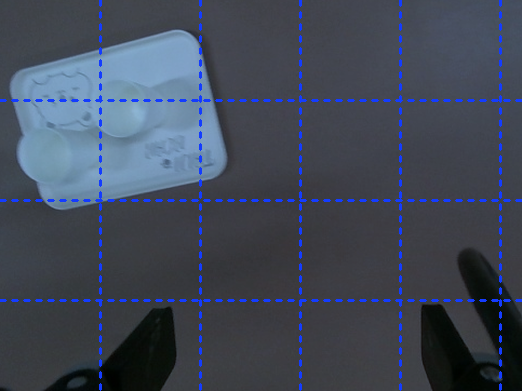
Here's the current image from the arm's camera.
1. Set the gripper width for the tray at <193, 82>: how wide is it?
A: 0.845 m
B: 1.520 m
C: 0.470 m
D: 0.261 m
D
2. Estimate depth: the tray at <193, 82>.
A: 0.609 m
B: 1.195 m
A
